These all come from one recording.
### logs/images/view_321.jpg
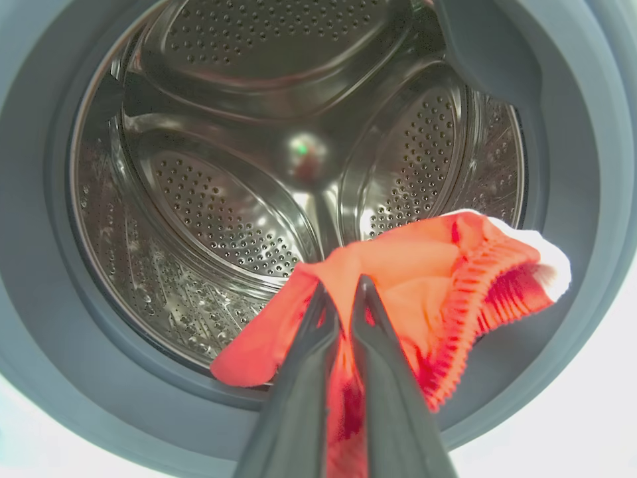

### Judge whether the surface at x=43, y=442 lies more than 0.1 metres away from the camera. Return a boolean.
true

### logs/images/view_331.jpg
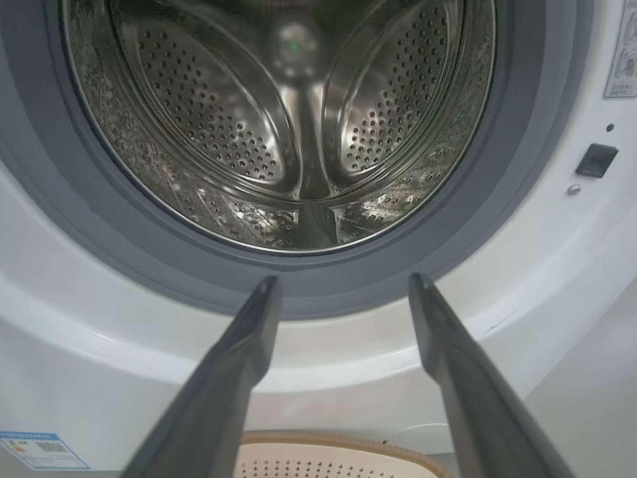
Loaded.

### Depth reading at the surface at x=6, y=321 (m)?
0.23 metres

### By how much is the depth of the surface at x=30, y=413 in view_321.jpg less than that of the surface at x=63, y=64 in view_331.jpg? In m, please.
0.03 metres

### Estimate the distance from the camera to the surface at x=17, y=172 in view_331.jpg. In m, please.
0.18 metres

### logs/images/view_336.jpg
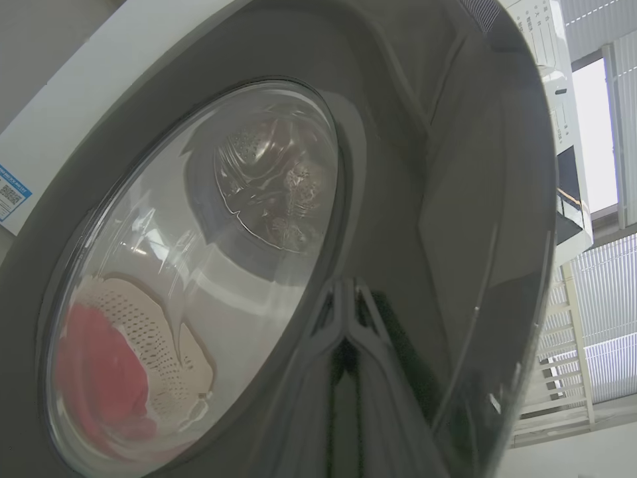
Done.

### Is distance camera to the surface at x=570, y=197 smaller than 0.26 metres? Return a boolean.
false

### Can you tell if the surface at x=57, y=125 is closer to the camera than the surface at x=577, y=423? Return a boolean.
true

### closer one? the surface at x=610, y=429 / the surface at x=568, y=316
the surface at x=568, y=316

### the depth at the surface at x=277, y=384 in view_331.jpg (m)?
0.31 metres

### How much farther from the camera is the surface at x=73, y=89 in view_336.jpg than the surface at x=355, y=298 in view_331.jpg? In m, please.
0.12 metres

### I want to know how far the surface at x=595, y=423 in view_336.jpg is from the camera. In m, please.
1.95 metres

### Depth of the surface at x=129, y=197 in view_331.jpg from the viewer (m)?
0.26 metres

